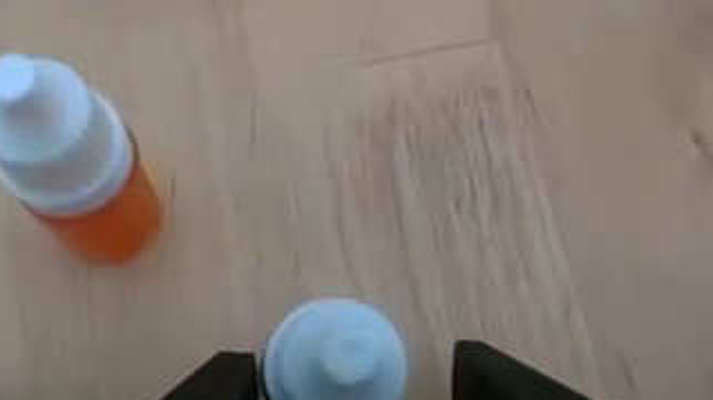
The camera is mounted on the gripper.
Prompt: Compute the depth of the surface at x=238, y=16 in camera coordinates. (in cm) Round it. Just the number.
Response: 14

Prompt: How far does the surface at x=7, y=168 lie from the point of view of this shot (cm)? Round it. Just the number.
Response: 9

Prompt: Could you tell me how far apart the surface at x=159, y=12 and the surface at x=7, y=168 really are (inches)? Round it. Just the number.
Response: 2

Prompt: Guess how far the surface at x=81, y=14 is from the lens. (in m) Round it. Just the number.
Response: 0.13

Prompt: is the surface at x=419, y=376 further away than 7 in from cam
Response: no

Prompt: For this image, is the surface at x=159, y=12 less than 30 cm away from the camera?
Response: yes

